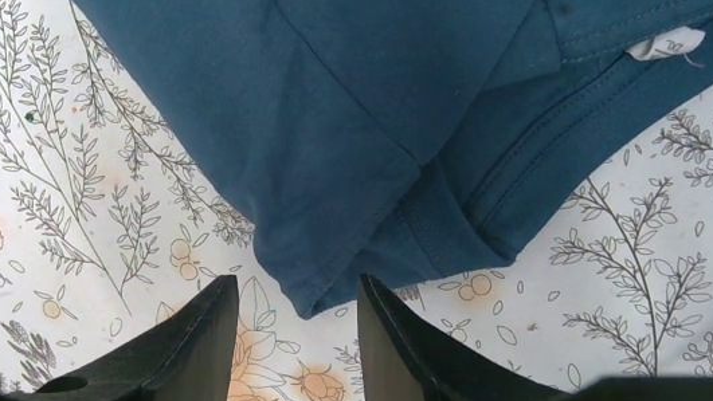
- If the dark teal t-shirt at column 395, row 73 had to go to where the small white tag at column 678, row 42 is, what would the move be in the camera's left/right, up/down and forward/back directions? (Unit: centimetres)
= 8.4 right / 0.5 up / 1.8 back
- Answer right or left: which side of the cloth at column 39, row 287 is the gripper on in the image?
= right
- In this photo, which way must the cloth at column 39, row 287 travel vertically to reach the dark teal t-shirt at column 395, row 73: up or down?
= up
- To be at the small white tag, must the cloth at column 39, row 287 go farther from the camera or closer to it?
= closer
